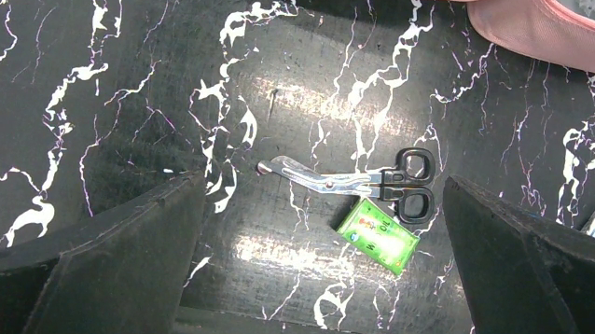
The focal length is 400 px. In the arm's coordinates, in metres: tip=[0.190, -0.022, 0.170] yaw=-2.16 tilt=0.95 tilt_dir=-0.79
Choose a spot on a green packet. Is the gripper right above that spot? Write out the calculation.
Green packet: pixel (377, 234)
Spot straight below the gripper: (268, 168)
Error right in the image ≈ 0.080 m
Error up in the image ≈ -0.049 m
Image right, in the arm's axes = (cos(yaw), sin(yaw)) = (cos(-2.16), sin(-2.16)) = (-0.556, -0.831)
Image up, in the arm's axes = (-sin(yaw), cos(yaw)) = (0.831, -0.556)
Move = error right × image right + error up × image up = 0.080 × (-0.556, -0.831) + (-0.049) × (0.831, -0.556) = (-0.085, -0.039) m
Goal = tip + move = (0.190, -0.022) + (-0.085, -0.039) = (0.105, -0.061) m
Length of the move = √((-0.085)² + (-0.039)²) = 0.094 m
Lined up (within 0.02 m)? 0.094 ≥ 0.02, so no
